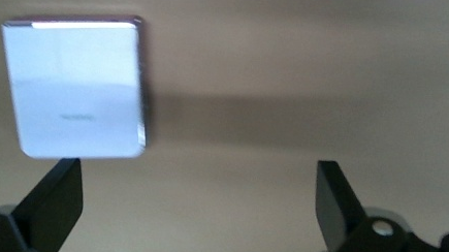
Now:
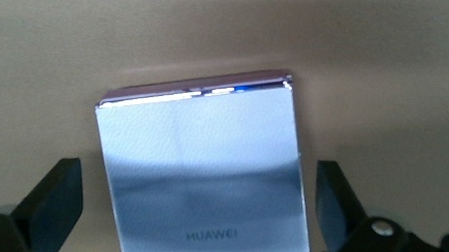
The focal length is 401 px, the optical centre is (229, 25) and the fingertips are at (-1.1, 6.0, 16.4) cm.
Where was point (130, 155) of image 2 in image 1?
[25, 61]
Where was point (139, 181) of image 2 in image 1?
[31, 78]
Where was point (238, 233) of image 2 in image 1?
[95, 118]
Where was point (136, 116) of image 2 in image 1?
[32, 36]
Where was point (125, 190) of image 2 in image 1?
[21, 83]
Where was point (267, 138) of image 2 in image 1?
[117, 59]
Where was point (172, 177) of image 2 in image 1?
[54, 78]
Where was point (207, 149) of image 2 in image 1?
[78, 62]
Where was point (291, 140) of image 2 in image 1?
[133, 62]
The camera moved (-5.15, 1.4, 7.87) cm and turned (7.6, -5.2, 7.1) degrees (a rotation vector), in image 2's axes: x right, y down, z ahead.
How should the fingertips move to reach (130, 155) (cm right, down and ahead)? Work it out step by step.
Match in image 1: (25, 61)
Lens distortion: small
With the camera's turn undone = (25, 61) rotated by (-7.6, 5.2, -7.1) degrees = (74, 135)
Parallax in x = 74 - 130 = -56 px
Pixels from centre = 74 - 229 = -155 px
Depth = (focal length * move right - pixels from centre * move ahead) / parallax = (401 * (-5.15) - (-155) * 7.87) / (-56) = (-2065.15 - (-1219.85)) / (-56) = -845.3 / (-56) = 15.1 cm
Right of the camera = (x - centre x) * depth / focal length = (130 - 229) * 15.1 / 401 = -3.7 cm
Down from the camera = (y - centre y) * depth / focal length = (155 - 25) * 15.1 / 401 = 4.9 cm
Offset = (right, down, depth) - fingertips = (-3.7, 4.9, 15.1) - (-1.1, 6.0, 16.4) = (-2.6, -1.1, -1.3) cm
Would closing now pinch that exact spot? maybe
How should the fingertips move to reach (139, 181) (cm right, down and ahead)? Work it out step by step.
Match in image 1: (31, 78)
Lens distortion: small
With the camera's turn undone = (31, 78) rotated by (-7.6, 5.2, -7.1) degrees = (80, 152)
Parallax in x = 80 - 139 = -59 px
Pixels from centre = 80 - 229 = -149 px
Depth = (focal length * move right - pixels from centre * move ahead) / parallax = (401 * (-5.15) - (-149) * 7.87) / (-59) = (-2065.15 - (-1172.63)) / (-59) = -892.52 / (-59) = 15.1 cm
Right of the camera = (x - centre x) * depth / focal length = (139 - 229) * 15.1 / 401 = -3.4 cm
Down from the camera = (y - centre y) * depth / focal length = (181 - 25) * 15.1 / 401 = 5.9 cm
Offset = (right, down, depth) - fingertips = (-3.4, 5.9, 15.1) - (-1.1, 6.0, 16.4) = (-2.3, -0.1, -1.3) cm
Would closing now pinch that exact spot? maybe
